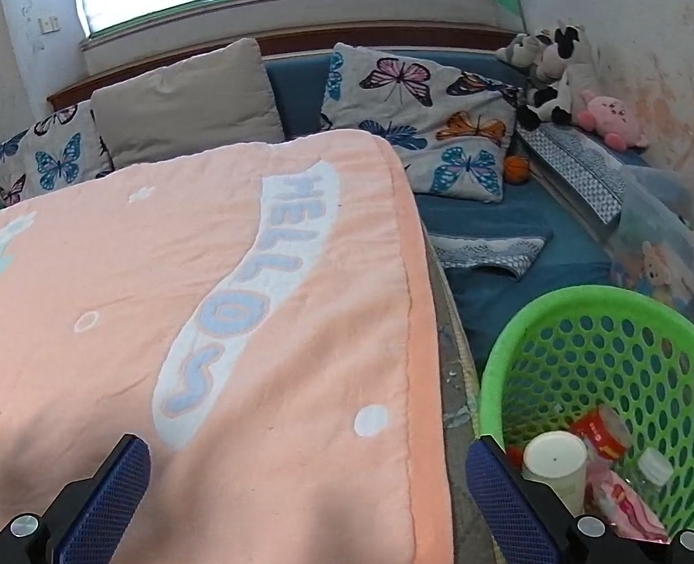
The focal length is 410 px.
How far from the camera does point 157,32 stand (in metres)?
1.577

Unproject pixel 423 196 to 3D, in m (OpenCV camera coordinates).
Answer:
(0.205, -0.229, 1.068)

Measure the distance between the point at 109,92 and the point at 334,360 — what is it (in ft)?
4.261

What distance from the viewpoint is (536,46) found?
106.8 centimetres

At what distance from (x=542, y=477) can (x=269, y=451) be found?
197mm

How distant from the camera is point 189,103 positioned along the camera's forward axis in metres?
1.083

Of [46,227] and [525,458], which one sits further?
[46,227]

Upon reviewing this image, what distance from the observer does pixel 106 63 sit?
1617 millimetres

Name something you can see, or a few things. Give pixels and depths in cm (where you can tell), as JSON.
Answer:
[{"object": "pink wrapper", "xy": [630, 505], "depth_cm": 23.7}, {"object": "small clear bottle", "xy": [653, 467]}, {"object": "white cup", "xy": [556, 459], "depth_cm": 25.8}, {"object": "green plastic basket", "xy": [630, 322], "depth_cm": 28.9}, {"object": "red can", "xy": [601, 428], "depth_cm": 30.2}]

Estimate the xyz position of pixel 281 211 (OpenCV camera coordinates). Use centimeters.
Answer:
(-6.8, -7.6, 43.0)

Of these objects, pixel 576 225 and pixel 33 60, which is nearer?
pixel 576 225

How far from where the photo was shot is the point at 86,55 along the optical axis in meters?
1.569

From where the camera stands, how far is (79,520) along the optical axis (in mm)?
61

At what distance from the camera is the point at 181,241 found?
0.396 m

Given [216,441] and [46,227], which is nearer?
[216,441]

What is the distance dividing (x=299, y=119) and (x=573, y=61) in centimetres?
87.5

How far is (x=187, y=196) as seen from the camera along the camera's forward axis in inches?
18.97

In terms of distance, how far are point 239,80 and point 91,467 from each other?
1144mm
